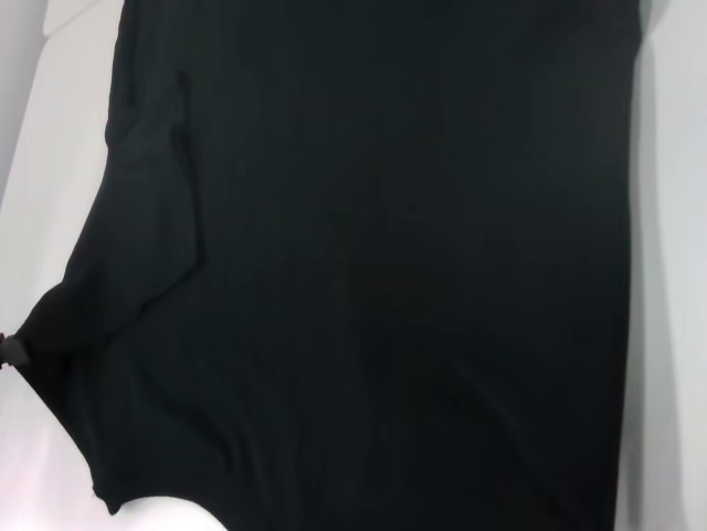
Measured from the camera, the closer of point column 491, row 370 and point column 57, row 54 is point column 491, row 370.
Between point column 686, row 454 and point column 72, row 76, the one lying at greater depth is point column 72, row 76.
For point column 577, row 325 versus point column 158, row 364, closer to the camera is point column 577, row 325.
